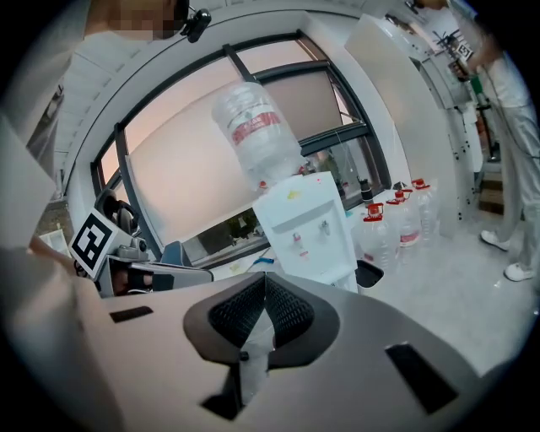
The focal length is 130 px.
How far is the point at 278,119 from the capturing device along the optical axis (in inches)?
16.65

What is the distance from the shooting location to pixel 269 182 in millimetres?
482

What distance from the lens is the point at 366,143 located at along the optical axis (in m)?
1.06

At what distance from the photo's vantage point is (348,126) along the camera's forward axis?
0.95m

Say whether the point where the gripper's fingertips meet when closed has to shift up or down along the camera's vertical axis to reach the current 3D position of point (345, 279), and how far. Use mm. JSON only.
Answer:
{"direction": "down", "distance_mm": 301}

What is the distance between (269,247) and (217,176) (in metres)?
0.80

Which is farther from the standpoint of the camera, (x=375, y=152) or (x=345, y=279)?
(x=375, y=152)

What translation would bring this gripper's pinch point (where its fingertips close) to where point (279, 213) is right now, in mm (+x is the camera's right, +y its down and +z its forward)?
(44, -48, 315)

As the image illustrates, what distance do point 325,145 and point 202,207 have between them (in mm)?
1282

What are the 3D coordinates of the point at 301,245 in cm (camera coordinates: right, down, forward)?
(12.9, 12.7, 47.7)

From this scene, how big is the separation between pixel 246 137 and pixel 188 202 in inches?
40.55

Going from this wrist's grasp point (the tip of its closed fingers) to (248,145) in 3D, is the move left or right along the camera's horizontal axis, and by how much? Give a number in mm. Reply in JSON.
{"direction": "left", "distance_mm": 67}

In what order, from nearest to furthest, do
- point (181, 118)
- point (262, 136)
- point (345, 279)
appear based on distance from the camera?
point (262, 136) → point (345, 279) → point (181, 118)

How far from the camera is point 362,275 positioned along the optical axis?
67.3 cm

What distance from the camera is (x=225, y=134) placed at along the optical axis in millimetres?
486

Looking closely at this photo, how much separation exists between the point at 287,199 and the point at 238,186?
0.81 metres

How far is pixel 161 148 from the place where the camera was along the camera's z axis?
102.2cm

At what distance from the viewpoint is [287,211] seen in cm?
42.0

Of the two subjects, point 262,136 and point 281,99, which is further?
point 281,99

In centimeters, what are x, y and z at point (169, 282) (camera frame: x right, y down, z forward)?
(-11.5, 8.1, 11.5)

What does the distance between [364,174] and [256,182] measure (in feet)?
4.63

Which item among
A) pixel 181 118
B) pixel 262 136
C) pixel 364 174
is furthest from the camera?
pixel 364 174

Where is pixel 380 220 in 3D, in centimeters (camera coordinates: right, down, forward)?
(63.2, 4.7, 58.5)

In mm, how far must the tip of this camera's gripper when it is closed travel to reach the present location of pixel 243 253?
1124

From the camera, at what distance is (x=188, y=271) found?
0.13m

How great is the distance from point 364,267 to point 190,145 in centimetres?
176.3

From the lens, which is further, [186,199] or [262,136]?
[186,199]
